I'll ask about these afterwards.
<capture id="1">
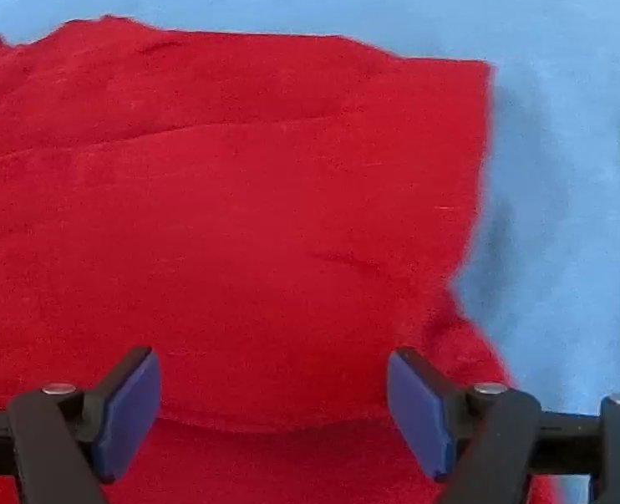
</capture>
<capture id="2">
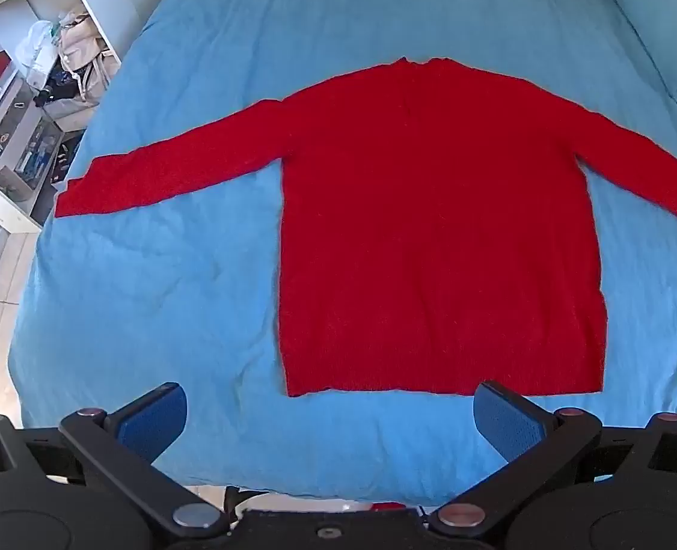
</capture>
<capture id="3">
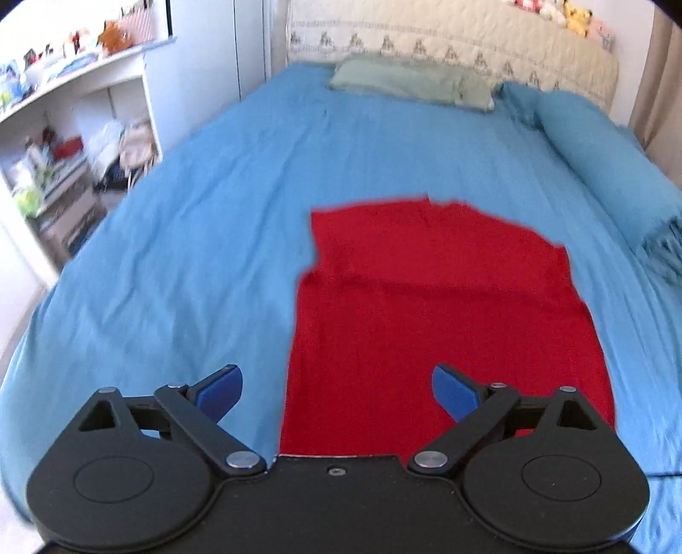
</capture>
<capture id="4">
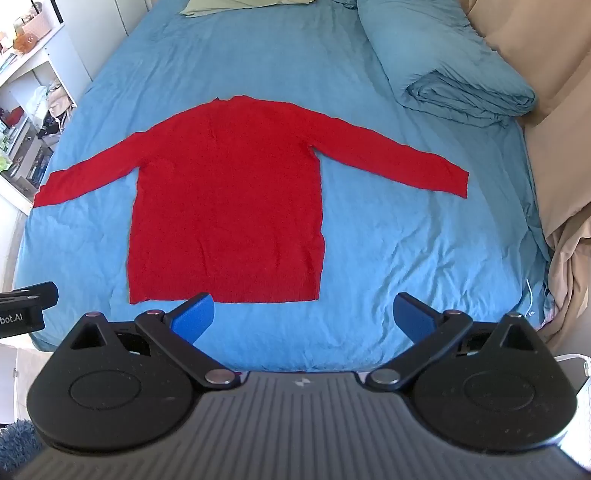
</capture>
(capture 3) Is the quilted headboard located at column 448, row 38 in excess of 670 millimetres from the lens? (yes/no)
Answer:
yes
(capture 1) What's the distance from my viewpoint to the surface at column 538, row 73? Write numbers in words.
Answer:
two hundred ninety-two millimetres
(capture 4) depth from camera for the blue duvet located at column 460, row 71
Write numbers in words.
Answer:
five hundred forty-two millimetres
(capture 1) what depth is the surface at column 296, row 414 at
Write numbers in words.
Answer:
one hundred sixty-seven millimetres
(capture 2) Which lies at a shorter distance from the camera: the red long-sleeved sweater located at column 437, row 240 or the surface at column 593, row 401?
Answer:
the surface at column 593, row 401
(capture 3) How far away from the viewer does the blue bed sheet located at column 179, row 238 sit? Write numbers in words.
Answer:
four hundred sixty-eight millimetres
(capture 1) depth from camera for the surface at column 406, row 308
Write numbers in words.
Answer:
one hundred eighty-one millimetres
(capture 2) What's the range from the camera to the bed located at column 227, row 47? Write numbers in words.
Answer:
seven hundred eighty-seven millimetres
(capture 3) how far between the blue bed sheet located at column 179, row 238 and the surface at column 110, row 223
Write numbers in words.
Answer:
one hundred seventy-four millimetres
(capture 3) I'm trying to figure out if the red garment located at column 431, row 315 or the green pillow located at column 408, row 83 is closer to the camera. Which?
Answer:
the red garment
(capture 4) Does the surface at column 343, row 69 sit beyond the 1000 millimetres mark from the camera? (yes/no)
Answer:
no
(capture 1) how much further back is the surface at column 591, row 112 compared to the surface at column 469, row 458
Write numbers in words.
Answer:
one hundred ninety-five millimetres
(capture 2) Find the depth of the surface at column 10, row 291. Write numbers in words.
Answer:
one thousand one hundred thirty-four millimetres
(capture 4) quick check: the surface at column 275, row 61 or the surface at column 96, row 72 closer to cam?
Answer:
the surface at column 275, row 61
